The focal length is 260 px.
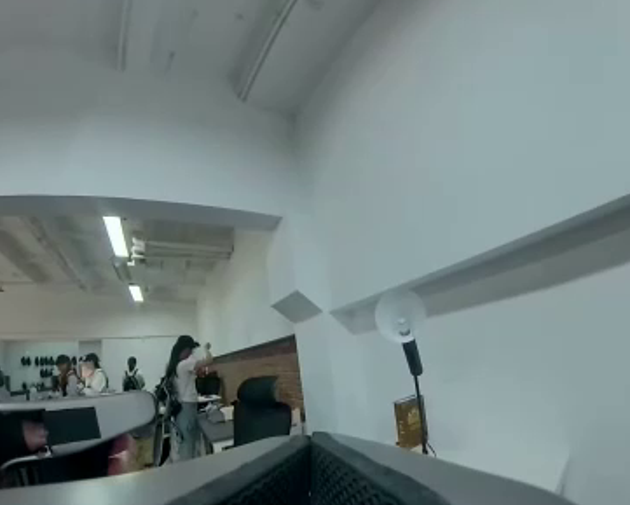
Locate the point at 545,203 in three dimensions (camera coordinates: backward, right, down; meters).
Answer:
(-0.621, 0.648, -0.166)

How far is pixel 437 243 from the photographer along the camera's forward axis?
92.8 centimetres

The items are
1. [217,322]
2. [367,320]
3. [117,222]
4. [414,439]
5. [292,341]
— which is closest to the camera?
[414,439]

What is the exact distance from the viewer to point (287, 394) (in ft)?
7.729

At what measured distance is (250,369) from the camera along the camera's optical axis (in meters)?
3.278

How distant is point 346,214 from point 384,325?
2.662 feet

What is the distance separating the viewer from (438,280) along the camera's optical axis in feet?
3.537

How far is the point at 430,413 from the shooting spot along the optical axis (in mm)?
986

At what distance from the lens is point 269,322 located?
7.859 ft

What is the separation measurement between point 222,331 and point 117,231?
2.191 meters

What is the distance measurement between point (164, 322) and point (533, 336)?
6.856m

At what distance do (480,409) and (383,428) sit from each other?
0.603 metres

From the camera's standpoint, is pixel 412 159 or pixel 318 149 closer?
pixel 412 159

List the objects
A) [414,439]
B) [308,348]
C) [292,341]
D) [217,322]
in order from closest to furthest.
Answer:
[414,439]
[308,348]
[292,341]
[217,322]

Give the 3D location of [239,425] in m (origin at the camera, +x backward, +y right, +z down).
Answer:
(-1.287, -0.445, 0.987)

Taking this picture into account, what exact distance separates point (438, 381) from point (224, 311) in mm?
3604

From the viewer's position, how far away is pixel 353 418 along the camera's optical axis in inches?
50.11

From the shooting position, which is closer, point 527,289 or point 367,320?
point 527,289

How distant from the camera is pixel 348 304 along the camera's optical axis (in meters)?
1.347

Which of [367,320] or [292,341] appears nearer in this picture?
[367,320]

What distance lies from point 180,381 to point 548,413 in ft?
8.894

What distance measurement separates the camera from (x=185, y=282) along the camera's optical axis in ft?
17.639

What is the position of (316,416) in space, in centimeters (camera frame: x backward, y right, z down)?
(-141.3, 1.0, 99.9)
